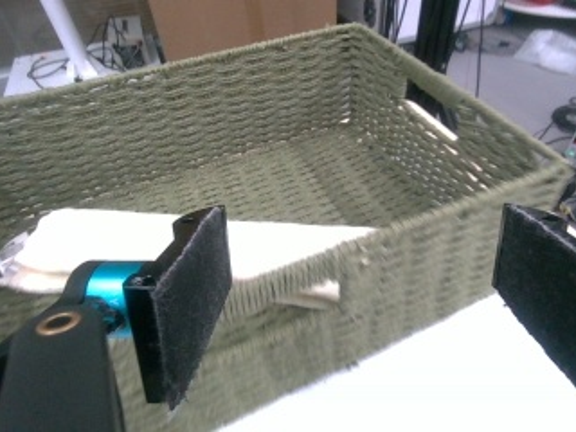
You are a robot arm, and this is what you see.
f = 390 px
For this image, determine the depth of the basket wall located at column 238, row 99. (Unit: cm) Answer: Around 39.2 cm.
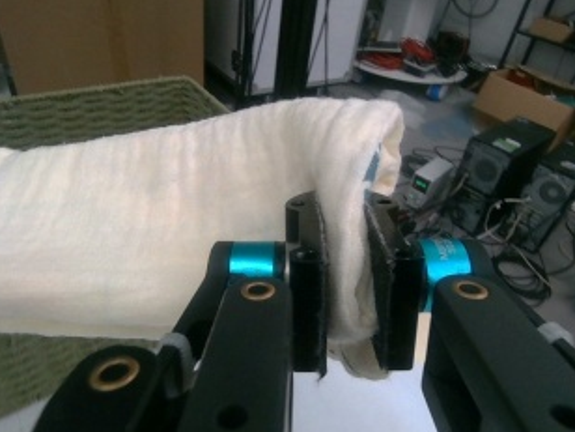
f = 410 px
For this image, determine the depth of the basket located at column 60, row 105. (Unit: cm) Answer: Around 43.2 cm.
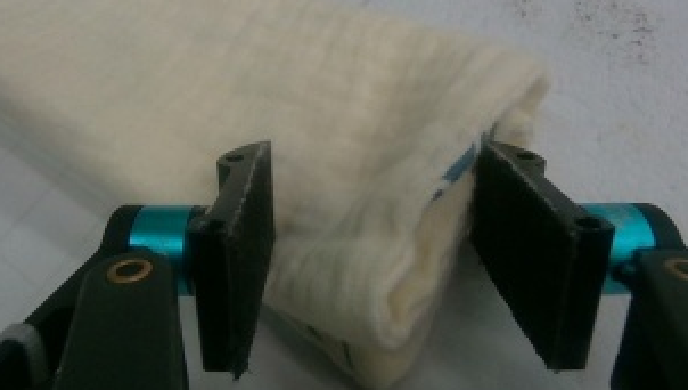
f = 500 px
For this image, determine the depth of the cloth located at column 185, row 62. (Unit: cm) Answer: Around 11.1 cm.
